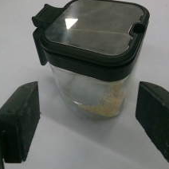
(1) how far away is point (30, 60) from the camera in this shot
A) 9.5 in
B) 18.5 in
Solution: A
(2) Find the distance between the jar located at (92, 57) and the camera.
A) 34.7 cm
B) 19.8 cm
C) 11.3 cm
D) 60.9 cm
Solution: C
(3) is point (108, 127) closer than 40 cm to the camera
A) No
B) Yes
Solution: B
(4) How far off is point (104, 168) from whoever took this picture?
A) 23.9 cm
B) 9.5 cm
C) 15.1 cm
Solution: C
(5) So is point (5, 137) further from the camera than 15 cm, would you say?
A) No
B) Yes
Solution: A
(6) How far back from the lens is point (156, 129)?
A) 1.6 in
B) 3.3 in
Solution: B
